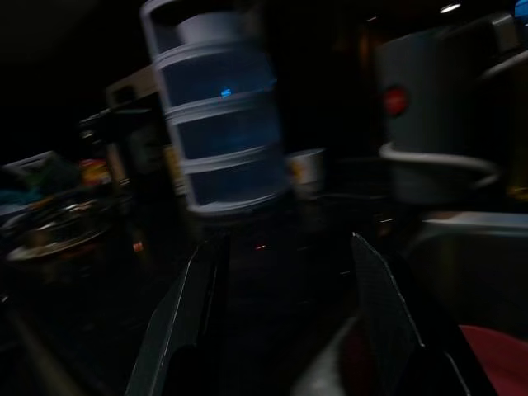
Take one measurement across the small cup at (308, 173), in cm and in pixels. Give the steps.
Real size ≈ 6.6 cm
Edges: (290, 173), (323, 173)
Size in pixels = 323 − 290 = 33 px
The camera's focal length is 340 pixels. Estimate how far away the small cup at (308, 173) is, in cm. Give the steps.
Depth = focal length × real size ÷ size in pixels = 340 × 6.6 ÷ 33 = 68.0 cm
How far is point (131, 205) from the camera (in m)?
0.857
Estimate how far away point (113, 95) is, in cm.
117.4
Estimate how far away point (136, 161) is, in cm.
87.9
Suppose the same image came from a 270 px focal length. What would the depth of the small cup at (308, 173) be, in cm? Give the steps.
Depth = focal length × real size ÷ size in pixels = 270 × 6.6 ÷ 33 = 54.0 cm
